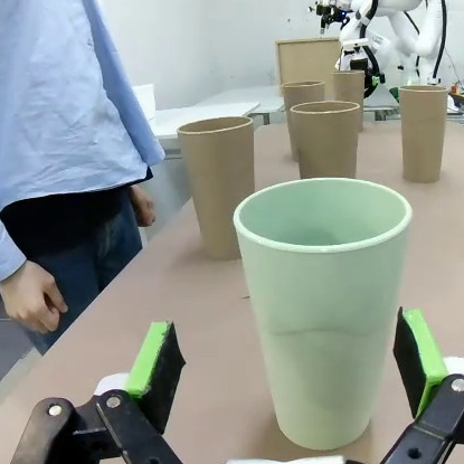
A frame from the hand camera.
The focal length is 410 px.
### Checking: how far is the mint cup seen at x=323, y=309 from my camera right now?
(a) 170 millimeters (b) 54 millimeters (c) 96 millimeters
a

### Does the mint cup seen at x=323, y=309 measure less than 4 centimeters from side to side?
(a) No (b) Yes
a

